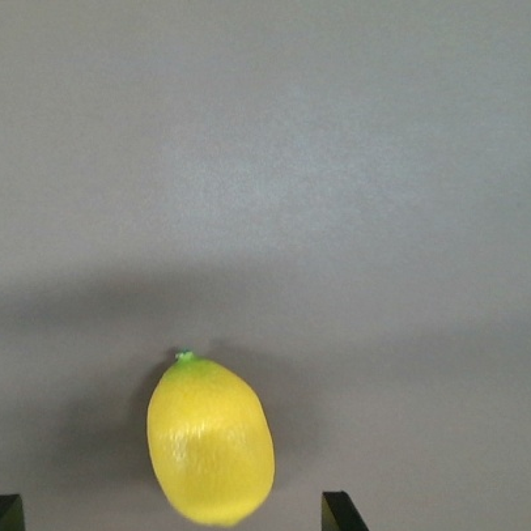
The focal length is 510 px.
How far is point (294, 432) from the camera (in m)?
0.294
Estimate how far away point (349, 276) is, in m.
0.281
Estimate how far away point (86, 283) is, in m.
0.283
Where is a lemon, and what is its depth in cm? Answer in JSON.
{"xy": [211, 445], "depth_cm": 23.2}
